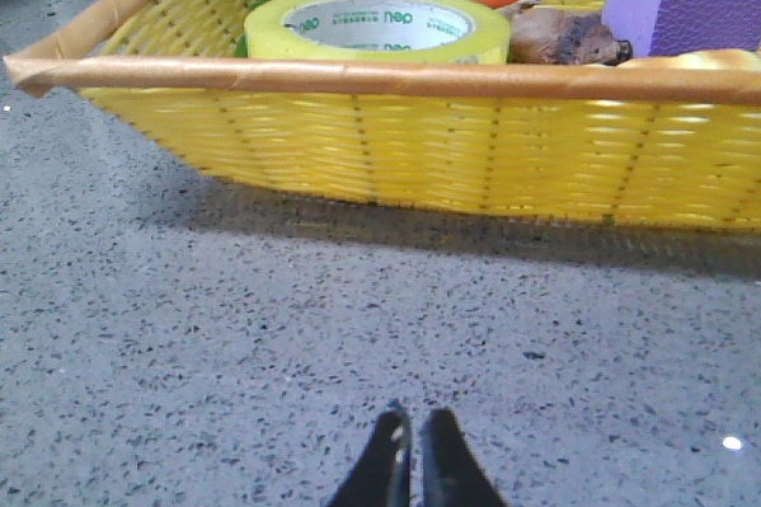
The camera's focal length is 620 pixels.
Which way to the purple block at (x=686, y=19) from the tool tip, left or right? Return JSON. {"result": "right"}
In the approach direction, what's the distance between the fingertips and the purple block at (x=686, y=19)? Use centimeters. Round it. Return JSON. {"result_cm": 23}
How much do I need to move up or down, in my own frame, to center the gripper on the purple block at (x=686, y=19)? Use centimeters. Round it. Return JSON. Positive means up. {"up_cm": 8}
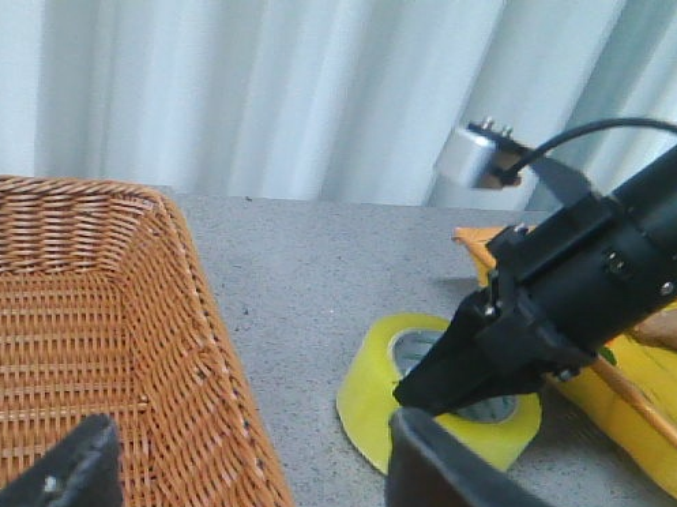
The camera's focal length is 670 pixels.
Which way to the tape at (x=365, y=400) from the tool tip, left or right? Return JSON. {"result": "right"}
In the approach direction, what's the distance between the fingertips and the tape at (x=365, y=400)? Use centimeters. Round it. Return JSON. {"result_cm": 24}
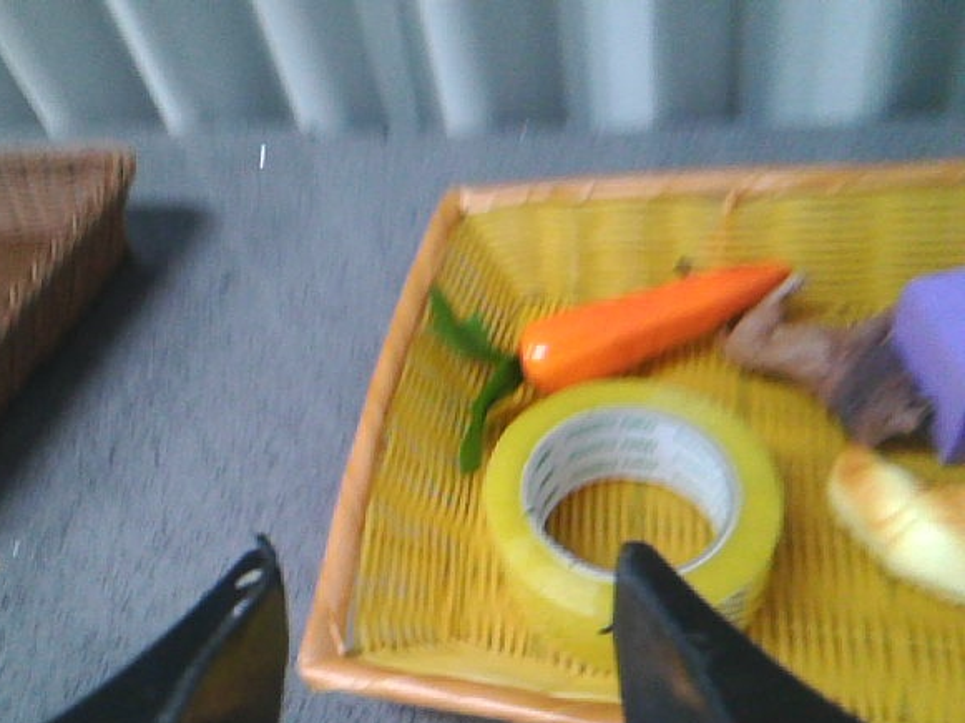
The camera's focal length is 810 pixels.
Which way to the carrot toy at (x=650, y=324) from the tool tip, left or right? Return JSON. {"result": "right"}
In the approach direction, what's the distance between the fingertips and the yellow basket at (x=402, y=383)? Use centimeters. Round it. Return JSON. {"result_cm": 25}
